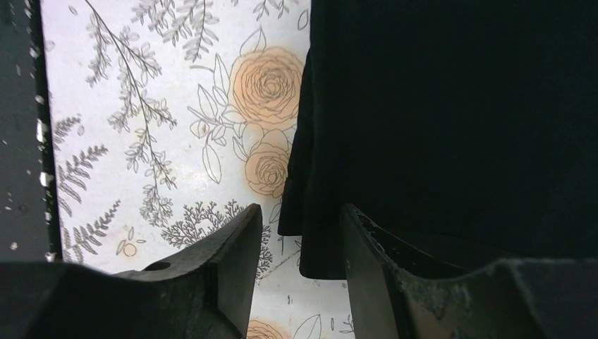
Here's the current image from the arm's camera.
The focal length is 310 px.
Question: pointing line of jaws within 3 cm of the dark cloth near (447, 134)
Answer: No

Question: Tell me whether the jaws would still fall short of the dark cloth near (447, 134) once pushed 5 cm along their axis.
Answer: No

